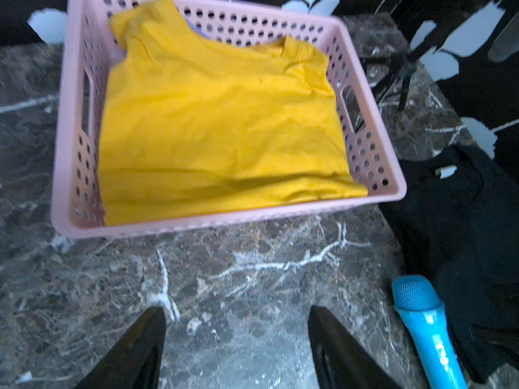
<question>how far ahead of the gripper tips is the folded mustard yellow t-shirt at (220, 129) along its axis
I need it in millimeters. Digits only.</question>
<answer>194</answer>
<question>How much left-right adjustment before the fingers are lined up with the folded mustard yellow t-shirt at (220, 129) in millimeters?</question>
<answer>left by 19</answer>
<question>Do the fingers need to come up or go down in the wrist cam's view to aim at the folded mustard yellow t-shirt at (220, 129)?</question>
<answer>up</answer>
